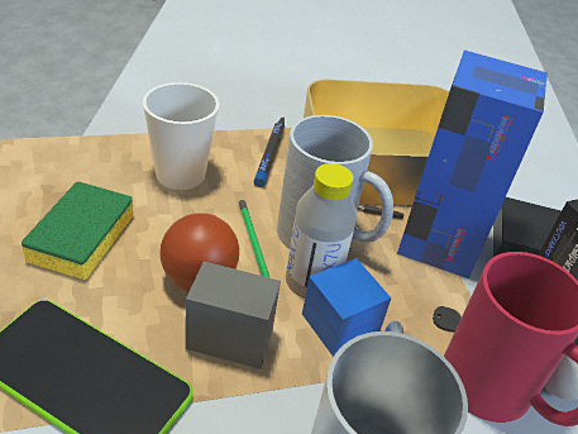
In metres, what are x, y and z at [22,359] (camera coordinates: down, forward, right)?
(0.105, 0.465, -0.196)

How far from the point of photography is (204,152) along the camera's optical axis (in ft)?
2.009

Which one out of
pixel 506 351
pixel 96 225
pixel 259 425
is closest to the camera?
pixel 506 351

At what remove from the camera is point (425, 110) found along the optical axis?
2.452 ft

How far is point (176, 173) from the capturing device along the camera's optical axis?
24.33 inches

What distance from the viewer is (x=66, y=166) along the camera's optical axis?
64.3 centimetres

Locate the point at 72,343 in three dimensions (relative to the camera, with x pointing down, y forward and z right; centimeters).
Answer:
(9.6, 48.0, -16.4)

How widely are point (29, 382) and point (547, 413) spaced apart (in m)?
0.374

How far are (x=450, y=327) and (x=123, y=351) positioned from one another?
27.3cm

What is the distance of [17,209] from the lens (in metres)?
0.589

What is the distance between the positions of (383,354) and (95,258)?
0.269 meters

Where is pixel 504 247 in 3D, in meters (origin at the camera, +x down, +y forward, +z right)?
(0.029, 0.599, 0.208)

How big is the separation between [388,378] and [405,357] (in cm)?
2.8

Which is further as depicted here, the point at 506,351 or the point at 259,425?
the point at 259,425

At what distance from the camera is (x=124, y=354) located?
1.569 ft

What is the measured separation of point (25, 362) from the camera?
464 millimetres

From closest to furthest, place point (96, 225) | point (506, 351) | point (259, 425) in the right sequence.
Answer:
1. point (506, 351)
2. point (259, 425)
3. point (96, 225)

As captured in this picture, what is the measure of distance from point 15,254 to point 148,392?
7.46 inches

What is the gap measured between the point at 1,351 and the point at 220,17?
633mm

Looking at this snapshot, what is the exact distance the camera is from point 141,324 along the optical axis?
51.0 cm

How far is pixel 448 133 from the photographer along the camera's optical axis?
1.651ft

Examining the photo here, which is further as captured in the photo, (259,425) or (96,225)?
(96,225)
